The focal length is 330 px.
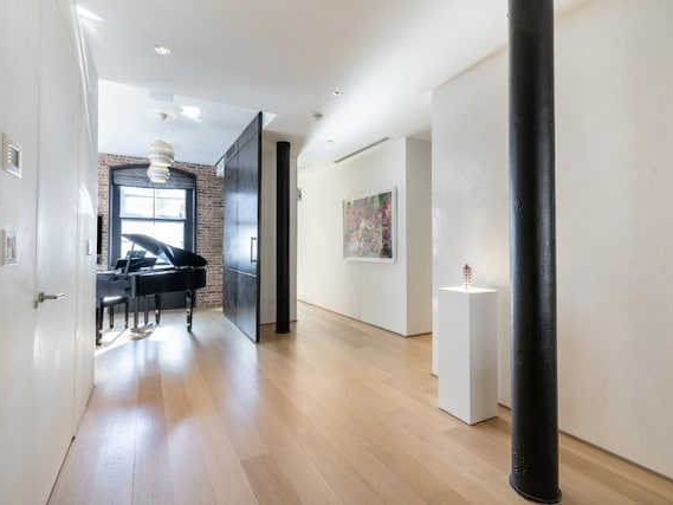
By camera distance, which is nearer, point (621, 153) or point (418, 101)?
point (621, 153)

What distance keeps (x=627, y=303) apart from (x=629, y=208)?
1.87ft

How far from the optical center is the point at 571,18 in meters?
2.34

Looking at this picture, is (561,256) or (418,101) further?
(418,101)

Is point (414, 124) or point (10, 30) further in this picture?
point (414, 124)

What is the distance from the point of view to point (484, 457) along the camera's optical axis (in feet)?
6.84

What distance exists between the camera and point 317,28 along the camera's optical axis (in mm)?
2460

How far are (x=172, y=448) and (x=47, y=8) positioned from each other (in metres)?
2.52

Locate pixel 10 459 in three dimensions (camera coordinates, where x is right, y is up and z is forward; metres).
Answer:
(-1.17, -0.74, 1.14)

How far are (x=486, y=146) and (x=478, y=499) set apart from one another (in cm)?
256

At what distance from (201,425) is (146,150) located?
5.49 m

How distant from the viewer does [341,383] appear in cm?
316

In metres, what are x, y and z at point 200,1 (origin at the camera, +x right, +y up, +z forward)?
(-0.91, 1.67, 2.17)

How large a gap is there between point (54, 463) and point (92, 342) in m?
1.48

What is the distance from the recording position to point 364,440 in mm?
2211

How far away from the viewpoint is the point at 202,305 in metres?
6.91

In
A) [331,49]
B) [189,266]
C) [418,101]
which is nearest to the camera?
[331,49]

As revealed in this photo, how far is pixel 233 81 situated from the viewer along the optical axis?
320 cm

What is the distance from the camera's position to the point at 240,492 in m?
1.71

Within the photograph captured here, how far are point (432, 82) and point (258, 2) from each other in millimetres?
1816

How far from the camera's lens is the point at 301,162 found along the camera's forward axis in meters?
6.28

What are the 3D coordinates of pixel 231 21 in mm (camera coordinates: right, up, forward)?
(-766, 1670, 2361)

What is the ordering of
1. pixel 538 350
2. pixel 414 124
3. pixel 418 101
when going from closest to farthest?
1. pixel 538 350
2. pixel 418 101
3. pixel 414 124
